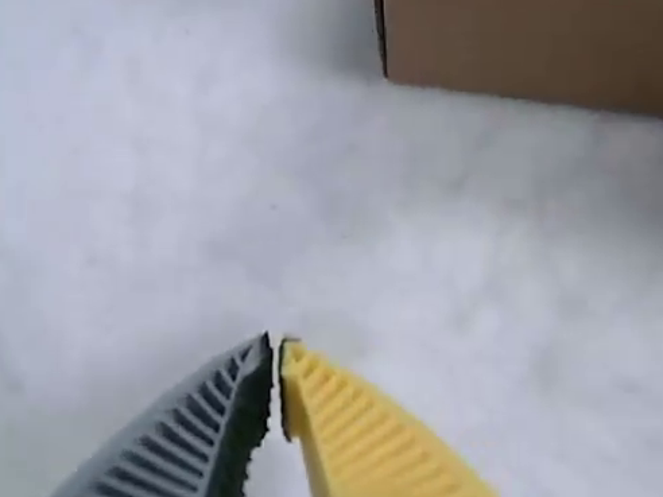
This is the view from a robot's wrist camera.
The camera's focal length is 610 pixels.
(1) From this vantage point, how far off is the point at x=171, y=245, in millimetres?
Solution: 187 mm
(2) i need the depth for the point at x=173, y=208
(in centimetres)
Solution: 19.2 cm
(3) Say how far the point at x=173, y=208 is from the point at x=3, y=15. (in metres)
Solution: 0.118 m
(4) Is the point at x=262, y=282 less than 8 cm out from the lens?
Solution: nope
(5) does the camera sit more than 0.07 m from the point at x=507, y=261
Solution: yep
